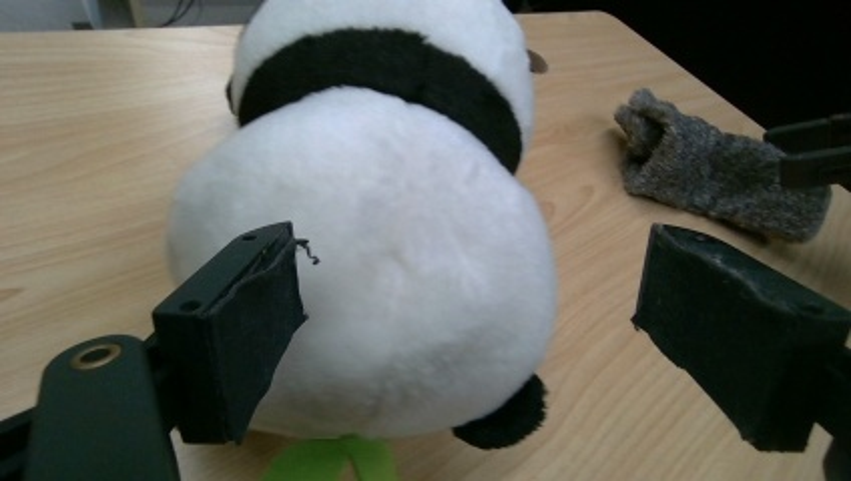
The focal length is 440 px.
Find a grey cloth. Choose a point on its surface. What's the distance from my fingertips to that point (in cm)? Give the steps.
Where the fingertips would meet: at (464, 248), depth ≈ 11.2 cm
Grey cloth: at (705, 169), depth ≈ 33.2 cm
Forward = object depth - fingertip depth = 33.2 - 11.2 = 22.0 cm
Right of the fingertips ≈ 20.5 cm
Down from the fingertips ≈ -5.7 cm
Total distance = √(forward² + right² + down²) = √(22.0² + 20.5² + (-5.7)²) = 30.6 cm
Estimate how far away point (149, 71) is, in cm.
28.3
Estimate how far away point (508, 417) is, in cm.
15.2
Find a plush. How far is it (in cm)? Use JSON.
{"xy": [402, 345], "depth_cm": 11.4}
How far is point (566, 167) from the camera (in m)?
0.35
